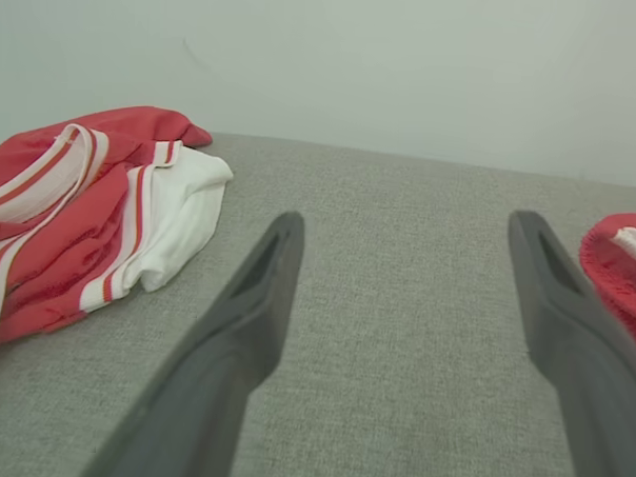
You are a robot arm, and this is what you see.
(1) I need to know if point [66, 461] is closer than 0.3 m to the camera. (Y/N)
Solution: Y.
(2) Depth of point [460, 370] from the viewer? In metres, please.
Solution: 0.218
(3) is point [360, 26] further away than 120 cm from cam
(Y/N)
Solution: N.
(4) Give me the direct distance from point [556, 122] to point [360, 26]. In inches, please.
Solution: 9.2
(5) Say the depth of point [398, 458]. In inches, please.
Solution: 7.5
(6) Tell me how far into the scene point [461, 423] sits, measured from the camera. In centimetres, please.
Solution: 19.9
